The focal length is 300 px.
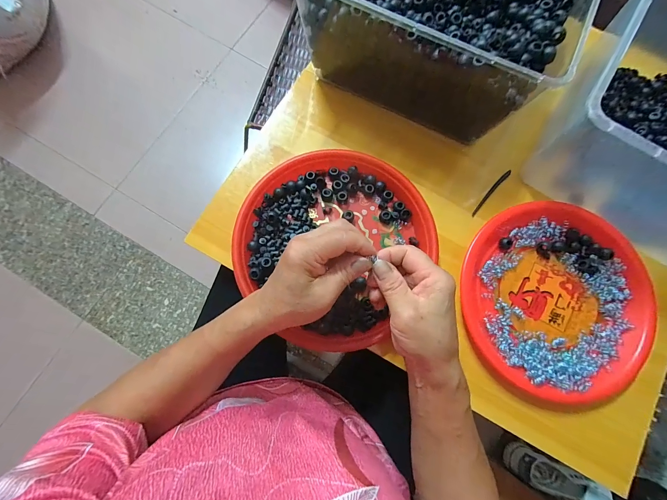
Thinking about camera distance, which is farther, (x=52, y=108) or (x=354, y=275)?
(x=52, y=108)

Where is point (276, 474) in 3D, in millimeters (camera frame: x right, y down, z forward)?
(-41, 164, 216)

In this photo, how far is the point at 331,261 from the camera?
262 mm

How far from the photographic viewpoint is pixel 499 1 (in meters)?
0.367

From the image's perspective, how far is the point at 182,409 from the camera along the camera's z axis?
0.917 feet

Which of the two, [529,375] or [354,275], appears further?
[529,375]

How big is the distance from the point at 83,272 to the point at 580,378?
1.142 meters

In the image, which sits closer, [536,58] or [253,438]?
[253,438]

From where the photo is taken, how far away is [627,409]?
0.349 m

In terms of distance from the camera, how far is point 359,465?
0.227 metres

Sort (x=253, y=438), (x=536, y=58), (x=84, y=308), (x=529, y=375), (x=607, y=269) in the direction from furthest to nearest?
(x=84, y=308)
(x=607, y=269)
(x=529, y=375)
(x=536, y=58)
(x=253, y=438)

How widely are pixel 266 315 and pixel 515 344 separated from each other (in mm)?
296

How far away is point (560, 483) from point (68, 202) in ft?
5.071

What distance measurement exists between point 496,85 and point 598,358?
0.334m

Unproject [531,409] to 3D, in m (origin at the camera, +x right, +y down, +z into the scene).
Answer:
(0.230, 0.185, 0.341)

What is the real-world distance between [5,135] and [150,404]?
127.8 centimetres

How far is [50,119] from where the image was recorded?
101.8 centimetres

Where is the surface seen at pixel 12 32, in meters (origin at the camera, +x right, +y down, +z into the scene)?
(-1.006, -0.682, 0.946)

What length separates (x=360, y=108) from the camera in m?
0.425

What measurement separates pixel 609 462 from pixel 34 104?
5.575 feet

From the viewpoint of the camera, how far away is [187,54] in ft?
3.424

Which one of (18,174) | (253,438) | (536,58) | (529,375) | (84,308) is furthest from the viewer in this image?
(18,174)

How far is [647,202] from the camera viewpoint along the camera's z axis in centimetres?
40.2
